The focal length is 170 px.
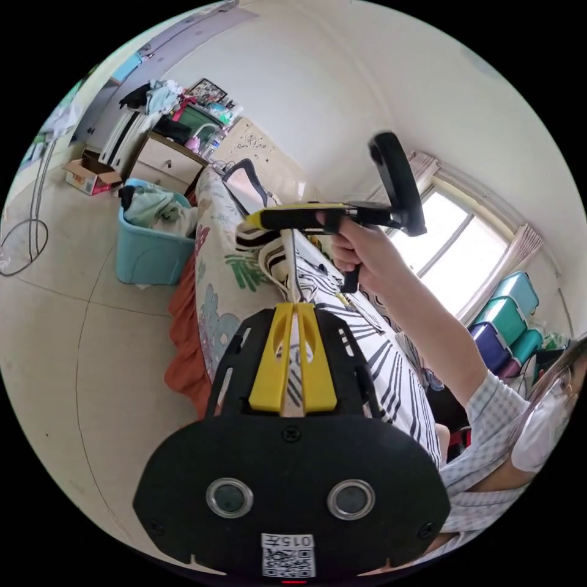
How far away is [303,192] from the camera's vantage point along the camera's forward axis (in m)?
2.10

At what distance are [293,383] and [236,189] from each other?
4.232 feet

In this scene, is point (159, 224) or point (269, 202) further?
point (269, 202)

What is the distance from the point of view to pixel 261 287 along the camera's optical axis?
0.864 ft

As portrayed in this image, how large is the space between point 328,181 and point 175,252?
94.89 inches

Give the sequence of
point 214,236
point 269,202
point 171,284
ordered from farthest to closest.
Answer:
point 269,202, point 171,284, point 214,236

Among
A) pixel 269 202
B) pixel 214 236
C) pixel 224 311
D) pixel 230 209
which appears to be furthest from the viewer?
pixel 269 202

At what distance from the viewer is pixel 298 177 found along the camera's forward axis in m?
1.91

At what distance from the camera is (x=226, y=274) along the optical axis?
0.28 m

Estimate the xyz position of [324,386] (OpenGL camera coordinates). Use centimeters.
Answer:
(1.2, -3.7, -6.7)

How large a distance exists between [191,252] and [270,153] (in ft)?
5.63

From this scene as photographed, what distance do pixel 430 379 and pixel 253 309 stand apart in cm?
116.3

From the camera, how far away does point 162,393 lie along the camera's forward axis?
376mm

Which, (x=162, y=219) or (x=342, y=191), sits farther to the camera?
(x=342, y=191)

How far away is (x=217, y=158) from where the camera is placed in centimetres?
125.0

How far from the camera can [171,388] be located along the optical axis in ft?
1.06

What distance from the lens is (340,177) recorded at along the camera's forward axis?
2166mm

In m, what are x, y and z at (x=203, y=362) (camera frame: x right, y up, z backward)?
(-0.178, -0.120, -0.289)

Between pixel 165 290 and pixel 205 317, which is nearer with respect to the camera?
pixel 205 317

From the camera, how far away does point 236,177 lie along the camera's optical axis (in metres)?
1.06

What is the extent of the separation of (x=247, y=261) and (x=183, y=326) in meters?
0.28

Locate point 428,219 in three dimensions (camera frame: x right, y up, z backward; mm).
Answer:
(1988, 1199, -1950)

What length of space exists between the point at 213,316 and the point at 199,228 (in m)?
0.35
